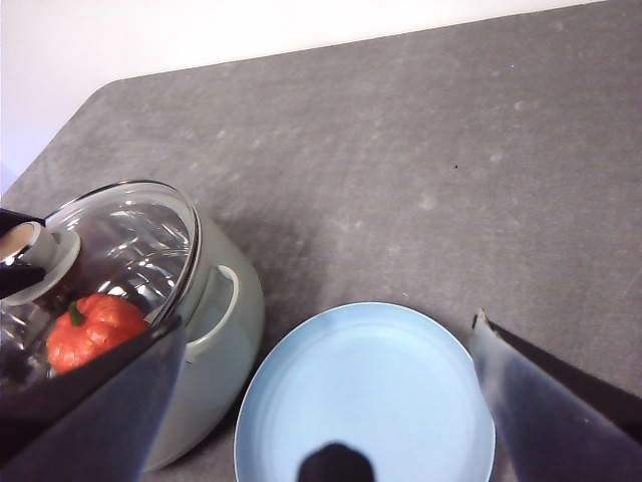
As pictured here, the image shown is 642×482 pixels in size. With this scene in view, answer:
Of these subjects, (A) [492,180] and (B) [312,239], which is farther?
(B) [312,239]

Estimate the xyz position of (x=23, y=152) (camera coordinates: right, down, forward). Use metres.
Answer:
(-0.867, -0.249, 1.288)

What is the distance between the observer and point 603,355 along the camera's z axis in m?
0.333

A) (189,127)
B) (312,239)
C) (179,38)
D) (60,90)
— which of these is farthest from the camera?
(60,90)

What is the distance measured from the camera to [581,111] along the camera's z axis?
1.568 feet

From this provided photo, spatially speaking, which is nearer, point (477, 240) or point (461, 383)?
point (461, 383)

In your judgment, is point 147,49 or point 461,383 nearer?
point 461,383

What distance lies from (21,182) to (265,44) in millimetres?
508

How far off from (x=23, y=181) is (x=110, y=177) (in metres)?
0.225

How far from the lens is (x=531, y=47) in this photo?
0.570 metres

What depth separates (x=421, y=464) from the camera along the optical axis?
0.329 meters

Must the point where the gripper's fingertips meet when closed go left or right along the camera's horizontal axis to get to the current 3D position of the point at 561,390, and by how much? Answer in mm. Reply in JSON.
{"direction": "right", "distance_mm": 46}

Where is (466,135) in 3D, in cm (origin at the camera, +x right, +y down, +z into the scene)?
(15.7, -11.9, 51.7)

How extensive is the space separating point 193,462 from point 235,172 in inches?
14.53

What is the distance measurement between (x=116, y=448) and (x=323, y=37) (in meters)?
0.757

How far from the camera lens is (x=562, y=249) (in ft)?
1.290

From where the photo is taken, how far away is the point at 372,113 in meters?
0.600

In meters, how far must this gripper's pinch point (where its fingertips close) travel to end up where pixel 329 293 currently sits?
0.317

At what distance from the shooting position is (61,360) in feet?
1.225

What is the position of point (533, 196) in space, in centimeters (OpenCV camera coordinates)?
(19.6, -4.2, 43.6)

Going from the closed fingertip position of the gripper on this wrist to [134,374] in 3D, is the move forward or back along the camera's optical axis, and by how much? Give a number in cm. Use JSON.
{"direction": "back", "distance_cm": 3.5}

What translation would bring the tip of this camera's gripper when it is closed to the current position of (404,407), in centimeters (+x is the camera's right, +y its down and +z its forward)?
(6.0, 10.6, 22.4)

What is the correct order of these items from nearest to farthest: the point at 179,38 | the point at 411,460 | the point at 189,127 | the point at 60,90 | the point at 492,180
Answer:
the point at 411,460 → the point at 492,180 → the point at 189,127 → the point at 179,38 → the point at 60,90

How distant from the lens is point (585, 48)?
534 millimetres

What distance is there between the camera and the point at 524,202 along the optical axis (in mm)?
436

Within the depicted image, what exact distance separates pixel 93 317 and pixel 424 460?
289 millimetres

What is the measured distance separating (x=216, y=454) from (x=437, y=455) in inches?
7.44
